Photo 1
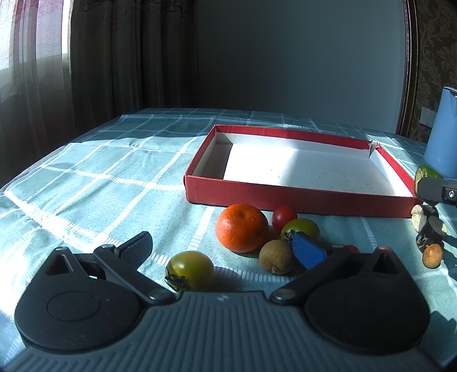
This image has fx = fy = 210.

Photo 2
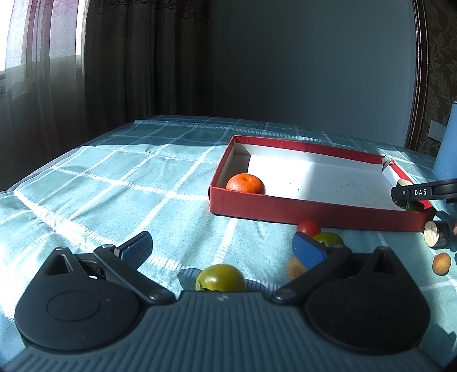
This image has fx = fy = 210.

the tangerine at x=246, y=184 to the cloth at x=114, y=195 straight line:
0.171 meters.
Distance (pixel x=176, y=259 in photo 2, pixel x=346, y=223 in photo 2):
0.181 meters.
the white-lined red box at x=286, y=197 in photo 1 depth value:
0.210 meters.
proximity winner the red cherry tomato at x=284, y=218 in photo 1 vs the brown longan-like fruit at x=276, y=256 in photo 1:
The brown longan-like fruit.
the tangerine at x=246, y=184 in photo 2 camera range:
0.230 meters.
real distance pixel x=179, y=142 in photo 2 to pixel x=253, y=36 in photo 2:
1.019 meters.
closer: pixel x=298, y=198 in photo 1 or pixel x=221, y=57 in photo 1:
Pixel x=298, y=198 in photo 1.
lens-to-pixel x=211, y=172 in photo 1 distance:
0.290 meters.
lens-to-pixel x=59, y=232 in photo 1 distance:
0.175 meters.
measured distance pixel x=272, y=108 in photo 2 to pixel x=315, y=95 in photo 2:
0.269 meters.
